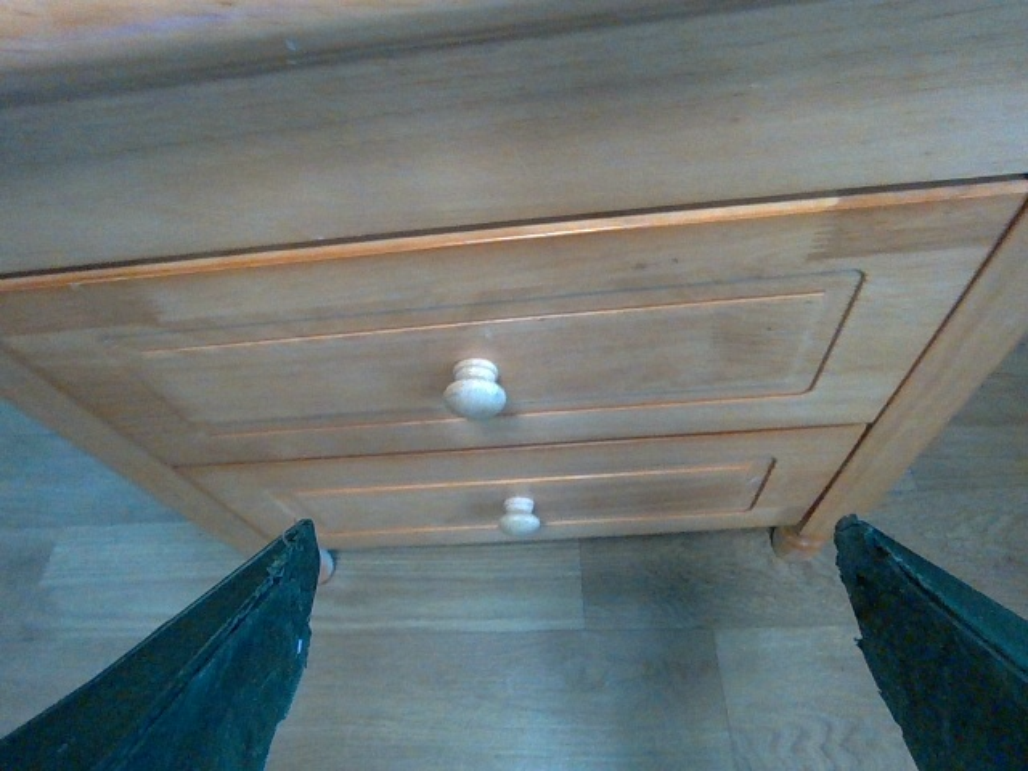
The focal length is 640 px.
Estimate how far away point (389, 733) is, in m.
0.50
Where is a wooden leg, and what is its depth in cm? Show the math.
Location: (794, 546)
Edges: (773, 544), (824, 544)
Apparent span = 824 - 773 = 51 px
Actual span ~ 4.1 cm
Depth = focal length * actual span / apparent span = 640 * 4.1 / 51 = 51.5 cm
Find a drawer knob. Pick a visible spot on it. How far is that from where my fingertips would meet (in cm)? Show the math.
Where the fingertips would meet: at (565, 536), depth ~ 10.0 cm
Drawer knob: at (476, 397), depth ~ 25.5 cm
Forward = object depth - fingertip depth = 25.5 - 10.0 = 15.5 cm
Right of the fingertips ~ -2.3 cm
Down from the fingertips ~ -2.1 cm
Total distance = sqrt(forward**2 + right**2 + down**2) = sqrt(15.5**2 + (-2.3)**2 + (-2.1)**2) = 15.8 cm
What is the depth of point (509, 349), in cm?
25.6
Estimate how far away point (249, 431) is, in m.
0.31
